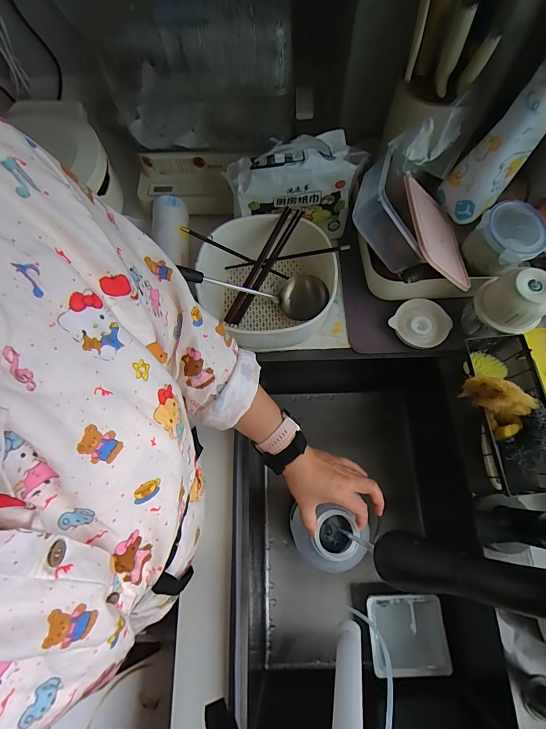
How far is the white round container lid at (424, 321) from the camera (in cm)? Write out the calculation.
Edges: (401, 304), (440, 344)
Real size ≈ 10.2 cm
Size in pixels = √((440 − 401)² + (344 − 304)²) = 56 px
Focal length ≈ 340 px
Distance from the camera = focal length × real size ÷ size in pixels = 340 × 10.2 ÷ 56 = 61.9 cm
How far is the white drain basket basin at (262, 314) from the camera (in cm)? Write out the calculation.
Edges: (195, 285), (339, 284)
Real size ≈ 25.9 cm
Size in pixels = √((339 − 195)² + (285 − 284)²) = 144 px
Distance from the camera = focal length × real size ÷ size in pixels = 340 × 25.9 ÷ 144 = 61.2 cm
